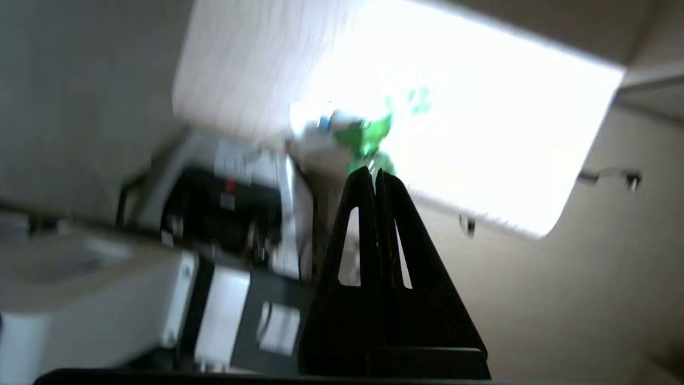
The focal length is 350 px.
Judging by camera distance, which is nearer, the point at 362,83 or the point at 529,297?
the point at 362,83

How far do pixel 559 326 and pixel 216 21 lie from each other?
1474mm

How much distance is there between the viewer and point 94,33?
1106 millimetres

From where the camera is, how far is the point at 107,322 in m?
0.36

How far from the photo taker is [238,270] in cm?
49.7

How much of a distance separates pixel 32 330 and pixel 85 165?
112.4 centimetres

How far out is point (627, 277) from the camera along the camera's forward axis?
4.044 ft

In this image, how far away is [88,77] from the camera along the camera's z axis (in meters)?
1.13

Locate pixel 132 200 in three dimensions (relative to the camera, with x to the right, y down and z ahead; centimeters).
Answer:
(-60.2, 3.0, 99.3)

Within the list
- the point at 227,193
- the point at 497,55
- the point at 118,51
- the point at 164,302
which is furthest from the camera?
the point at 118,51

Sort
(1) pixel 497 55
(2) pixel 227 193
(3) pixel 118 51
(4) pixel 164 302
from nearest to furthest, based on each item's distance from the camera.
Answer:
(1) pixel 497 55, (4) pixel 164 302, (2) pixel 227 193, (3) pixel 118 51

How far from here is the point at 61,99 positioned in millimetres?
1147

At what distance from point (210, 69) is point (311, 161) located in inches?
6.03

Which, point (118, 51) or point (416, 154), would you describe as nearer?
point (416, 154)

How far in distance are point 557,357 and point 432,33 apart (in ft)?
4.61

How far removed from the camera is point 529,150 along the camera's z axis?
400mm

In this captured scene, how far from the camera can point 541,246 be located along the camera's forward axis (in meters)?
1.23

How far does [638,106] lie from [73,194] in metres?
1.94

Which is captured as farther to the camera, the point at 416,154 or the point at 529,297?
the point at 529,297

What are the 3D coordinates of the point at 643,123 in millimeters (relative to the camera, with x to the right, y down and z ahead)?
(1021, -226, 1158)

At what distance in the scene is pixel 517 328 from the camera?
127.8 cm

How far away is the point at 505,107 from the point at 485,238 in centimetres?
94.6

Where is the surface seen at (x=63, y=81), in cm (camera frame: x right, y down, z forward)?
(-91.2, -35.7, 113.6)
